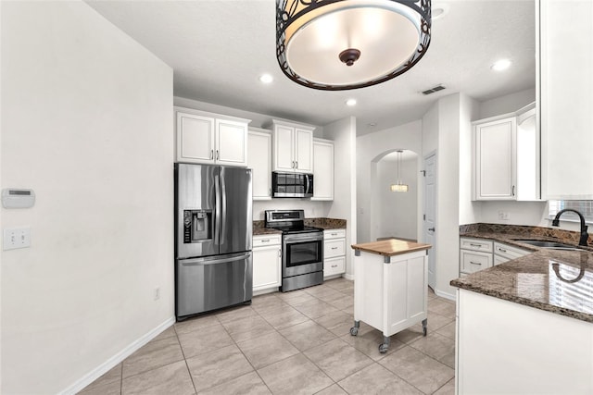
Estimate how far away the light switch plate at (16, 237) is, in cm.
151.6
